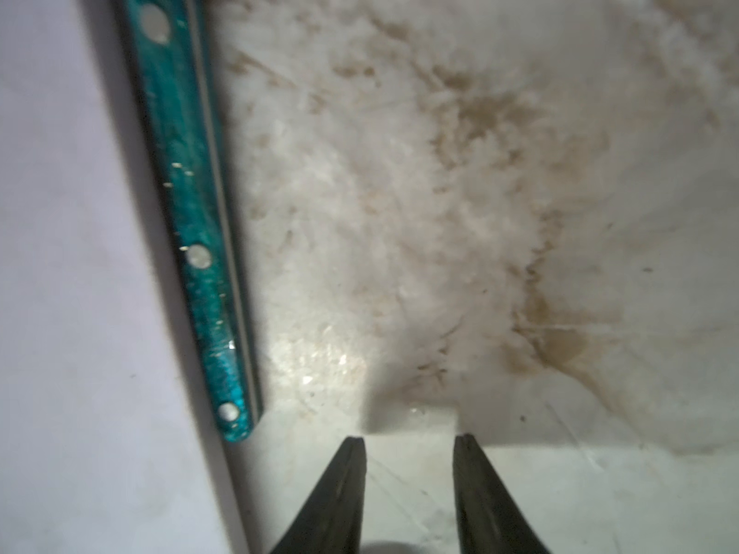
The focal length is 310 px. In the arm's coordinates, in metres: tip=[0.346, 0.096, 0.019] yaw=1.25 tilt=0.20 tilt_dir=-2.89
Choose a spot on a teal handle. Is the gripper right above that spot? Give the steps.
Teal handle: pixel (166, 21)
Where the gripper would land: (415, 436)
Error right in the image ≈ -0.052 m
Error up in the image ≈ 0.104 m
Image right, in the arm's axes = (cos(yaw), sin(yaw)) = (cos(1.25), sin(1.25)) = (0.315, 0.949)
Image up, in the arm's axes = (-sin(yaw), cos(yaw)) = (-0.949, 0.315)
Move = error right * image right + error up * image up = -0.052 * (0.315, 0.949) + 0.104 * (-0.949, 0.315) = (-0.115, -0.017) m
Goal = tip + move = (0.346, 0.096) + (-0.115, -0.017) = (0.231, 0.079) m
Distance to move = sqrt((-0.115)^2 + (-0.017)^2) = 0.116 m
Lined up (within 0.02 m)? 0.116 >= 0.02, so no
